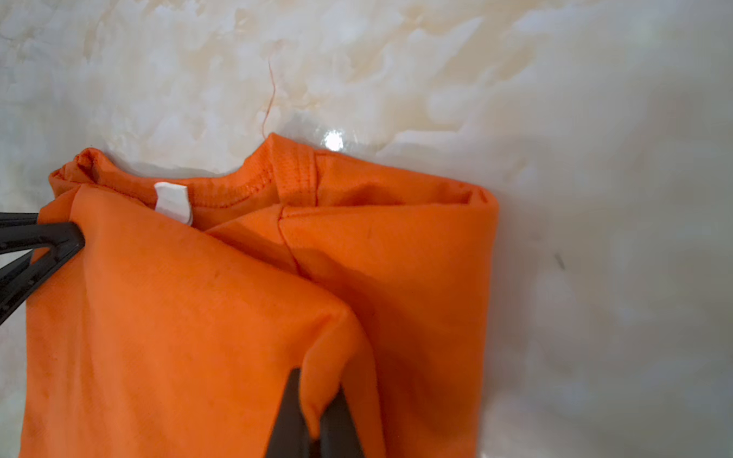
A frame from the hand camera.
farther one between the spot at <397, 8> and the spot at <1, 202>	The spot at <1, 202>
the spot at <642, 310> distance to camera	9.4cm
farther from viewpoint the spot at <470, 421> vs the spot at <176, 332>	The spot at <176, 332>
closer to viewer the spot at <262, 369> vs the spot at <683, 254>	The spot at <683, 254>
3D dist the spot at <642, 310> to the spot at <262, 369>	9.8cm
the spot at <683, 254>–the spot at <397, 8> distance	9.4cm
